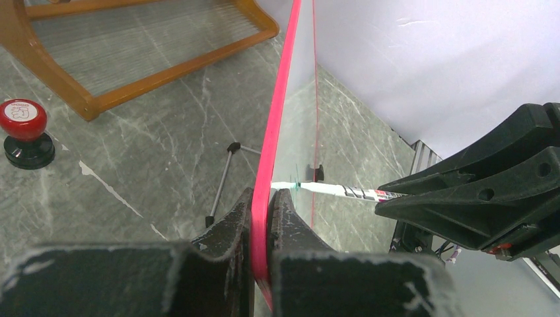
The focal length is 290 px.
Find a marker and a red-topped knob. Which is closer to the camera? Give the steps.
Marker: at (372, 195), depth ≈ 22.6 cm
Red-topped knob: at (22, 112), depth ≈ 25.8 cm
Compare the depths: 22.6 < 25.8
Closer: marker
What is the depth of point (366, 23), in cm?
70.3
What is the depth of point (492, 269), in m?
0.620
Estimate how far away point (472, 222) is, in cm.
20.2
